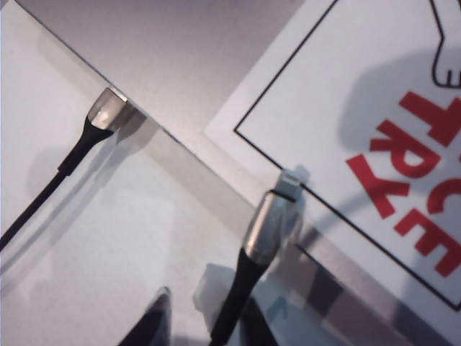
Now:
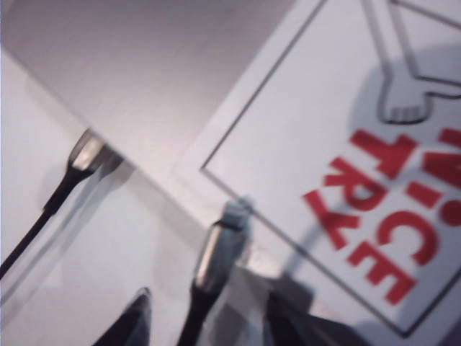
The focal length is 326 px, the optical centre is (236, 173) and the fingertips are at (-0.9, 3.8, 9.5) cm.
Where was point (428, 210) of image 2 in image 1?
out of view
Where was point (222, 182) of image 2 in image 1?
[257, 145]
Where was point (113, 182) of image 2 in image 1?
[131, 146]
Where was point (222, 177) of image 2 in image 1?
[256, 140]
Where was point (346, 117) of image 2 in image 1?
[397, 79]
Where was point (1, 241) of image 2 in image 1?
[1, 206]
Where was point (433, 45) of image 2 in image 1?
out of view
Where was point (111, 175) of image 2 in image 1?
[128, 139]
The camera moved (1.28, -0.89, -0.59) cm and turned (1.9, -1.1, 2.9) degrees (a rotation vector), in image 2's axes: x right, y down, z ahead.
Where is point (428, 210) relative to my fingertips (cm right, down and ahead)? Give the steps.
In image 1: out of view, so can't triangulate
Depth by eye ≈ 8.7 cm
Right of the camera = (x − centre x) × depth / focal length = (428 − 236) × 8.7 / 326 = 5.1 cm
Down from the camera = (y − centre y) × depth / focal length = (210 − 173) × 8.7 / 326 = 1.0 cm
Offset = (right, down, depth) − fingertips = (5.1, 1.0, 8.7) − (-0.9, 3.8, 9.5) = (6.0, -2.8, -0.8) cm
Between the fingers? no
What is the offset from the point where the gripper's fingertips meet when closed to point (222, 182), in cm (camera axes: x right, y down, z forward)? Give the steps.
In image 1: (257, 145)
Lens distortion: small
Without the rotation = (257, 145) rotated by (-1.9, 1.1, -2.9) degrees = (262, 155)
Disparity in x = 262 − 222 = 40 px
Pixels from centre = 262 − 236 = 26 px
Depth = (focal length × move right − pixels from centre × move ahead) / disparity = (326 × 1.28 − 26 × (-0.59)) / 40 = (417.28 − (-15.34)) / 40 = 432.62 / 40 = 10.8 cm
Right of the camera = (x − centre x) × depth / focal length = (222 − 236) × 10.8 / 326 = -0.5 cm
Down from the camera = (y − centre y) × depth / focal length = (182 − 173) × 10.8 / 326 = 0.3 cm
Offset = (right, down, depth) − fingertips = (-0.5, 0.3, 10.8) − (-0.9, 3.8, 9.5) = (0.4, -3.5, 1.3) cm
Between the fingers? no
